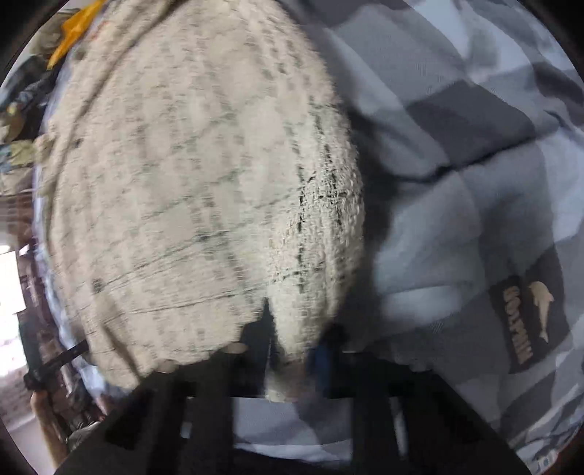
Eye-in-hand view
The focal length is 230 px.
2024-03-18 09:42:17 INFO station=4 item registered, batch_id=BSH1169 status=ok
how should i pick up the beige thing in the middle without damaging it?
pinch a raised fold gently and lift slowly, so the fabric doesn't snag or drag what's under it.

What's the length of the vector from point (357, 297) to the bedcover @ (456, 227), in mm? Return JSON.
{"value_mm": 66}

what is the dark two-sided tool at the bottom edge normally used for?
it's a gripper, so it's for grasping and holding things.

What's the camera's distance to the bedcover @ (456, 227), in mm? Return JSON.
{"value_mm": 94}

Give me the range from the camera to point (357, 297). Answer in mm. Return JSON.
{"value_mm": 115}

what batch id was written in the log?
the batch id in the log is BSH1169.

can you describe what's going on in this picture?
a dark gripper is at the bottom of the view, right up against a bunched-up beige cloth with faint lines and speckles. the cloth is lying on a grey and blue patterned fabric that has the word dolphin and a small dolphin shape on it. there's some blurry, colourful clutter along the left side.

